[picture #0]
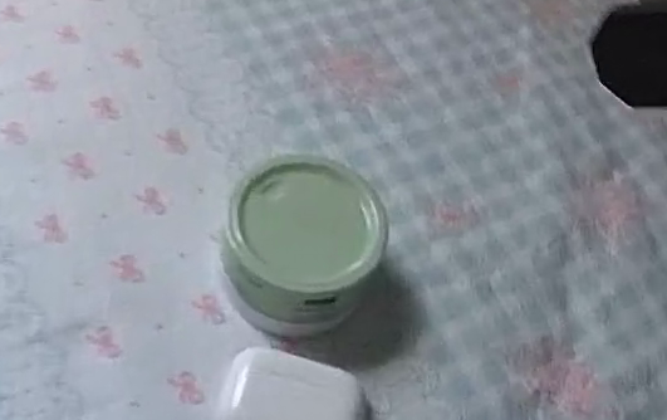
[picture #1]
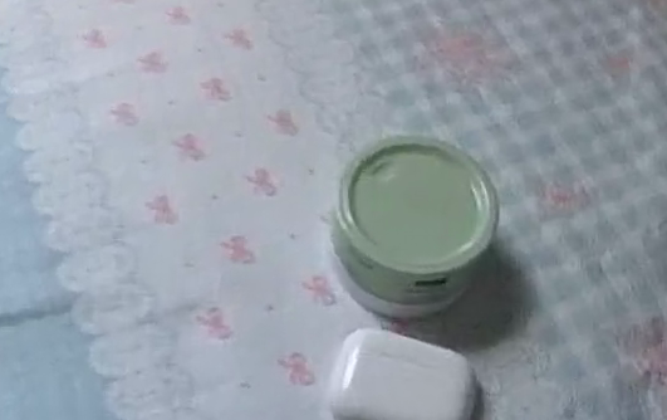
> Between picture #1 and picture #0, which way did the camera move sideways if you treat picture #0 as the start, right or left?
left
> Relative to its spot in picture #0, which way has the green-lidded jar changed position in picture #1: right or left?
right
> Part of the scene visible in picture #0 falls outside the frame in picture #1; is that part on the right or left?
right
